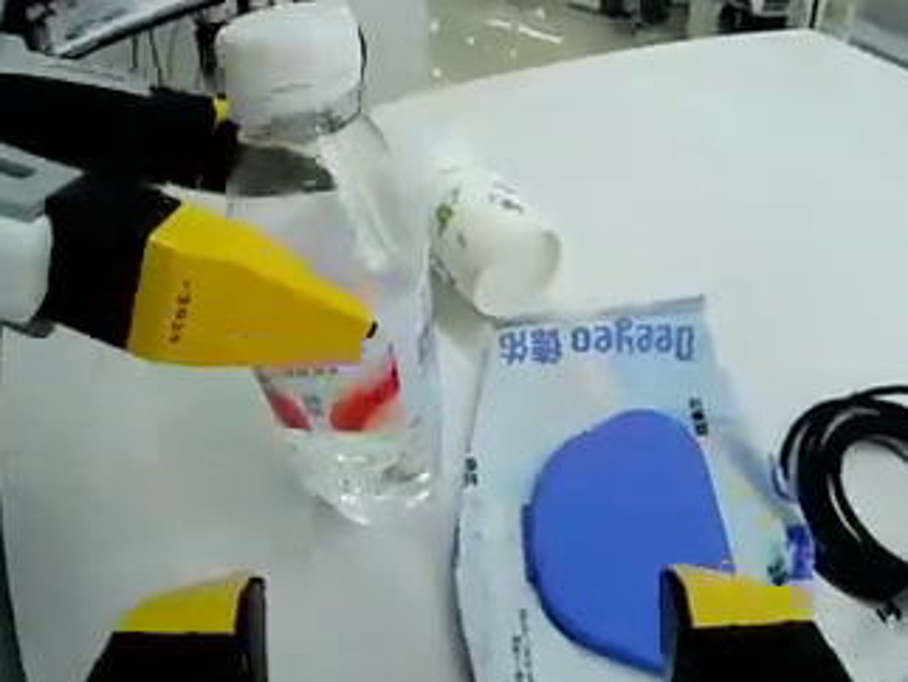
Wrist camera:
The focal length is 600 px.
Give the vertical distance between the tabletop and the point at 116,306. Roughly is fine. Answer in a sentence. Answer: The point at 116,306 is 0.14 m above the tabletop.
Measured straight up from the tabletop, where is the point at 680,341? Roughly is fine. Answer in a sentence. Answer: Measured up from the tabletop, the point at 680,341 is at 0.02 m.
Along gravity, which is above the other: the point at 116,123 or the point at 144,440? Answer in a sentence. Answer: The one that's higher is the point at 116,123.
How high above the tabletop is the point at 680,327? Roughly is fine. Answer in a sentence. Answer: Relative to the tabletop, the height of the point at 680,327 is 0.02 m.
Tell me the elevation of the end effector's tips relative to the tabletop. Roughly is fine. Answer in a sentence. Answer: The tool tip's height over the tabletop is 0.07 m.
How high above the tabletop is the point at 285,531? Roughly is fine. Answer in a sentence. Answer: The point at 285,531 is 0.00 m above the tabletop.
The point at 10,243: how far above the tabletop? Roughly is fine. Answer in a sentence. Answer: Measured up from the tabletop, the point at 10,243 is at 0.16 m.
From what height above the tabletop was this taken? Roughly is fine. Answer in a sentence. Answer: The lens's height over the tabletop is 0.20 m.
